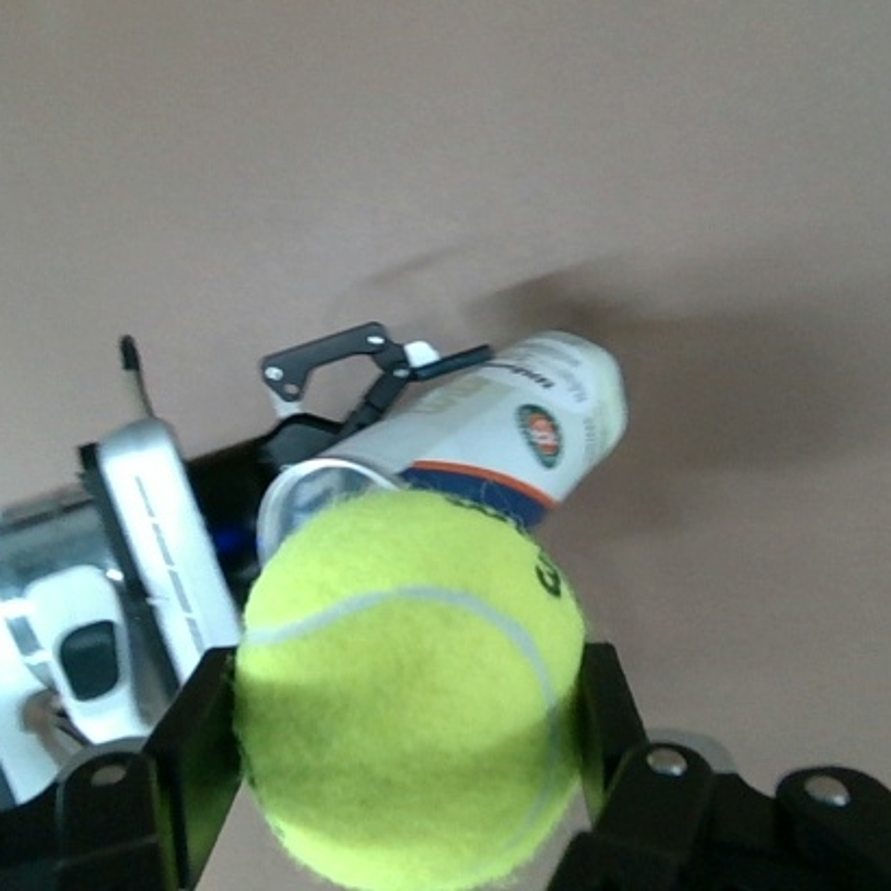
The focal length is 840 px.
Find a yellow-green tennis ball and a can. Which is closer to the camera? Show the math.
Yellow-green tennis ball: pixel (409, 653), depth ≈ 12.8 cm
Can: pixel (516, 429), depth ≈ 33.1 cm
Compare the depths: 12.8 < 33.1
Closer: yellow-green tennis ball
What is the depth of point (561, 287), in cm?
44.1
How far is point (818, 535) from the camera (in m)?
0.41
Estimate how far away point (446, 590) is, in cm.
13.4
